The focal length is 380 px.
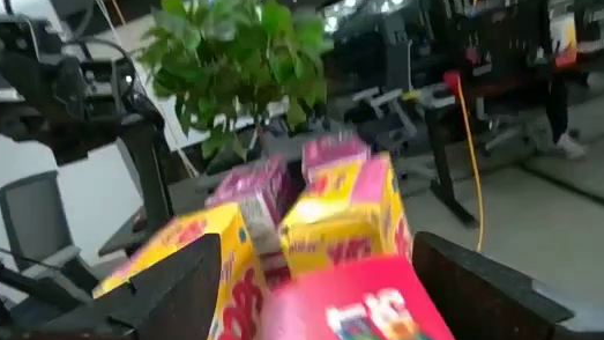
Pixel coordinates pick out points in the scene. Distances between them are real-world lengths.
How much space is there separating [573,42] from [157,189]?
2.385 m

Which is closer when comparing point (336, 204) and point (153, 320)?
point (153, 320)

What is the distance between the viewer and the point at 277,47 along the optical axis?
0.412m

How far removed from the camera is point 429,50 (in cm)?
315.6

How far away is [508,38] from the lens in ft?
6.521

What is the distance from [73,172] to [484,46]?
3.122 metres

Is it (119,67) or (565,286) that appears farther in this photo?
(565,286)

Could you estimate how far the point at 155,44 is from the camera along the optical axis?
405mm

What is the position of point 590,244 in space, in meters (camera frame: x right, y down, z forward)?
(1.337, 0.347, 1.775)

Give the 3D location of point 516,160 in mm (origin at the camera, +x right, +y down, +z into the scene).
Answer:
(1658, -74, 2969)

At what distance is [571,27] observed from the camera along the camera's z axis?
214.5 cm

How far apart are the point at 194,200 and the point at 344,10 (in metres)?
2.578

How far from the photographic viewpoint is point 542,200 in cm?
228.1

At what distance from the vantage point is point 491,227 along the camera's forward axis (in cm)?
218.0

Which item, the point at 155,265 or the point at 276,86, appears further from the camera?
the point at 276,86

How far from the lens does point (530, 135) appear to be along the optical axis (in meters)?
3.114

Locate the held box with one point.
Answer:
(364, 320)
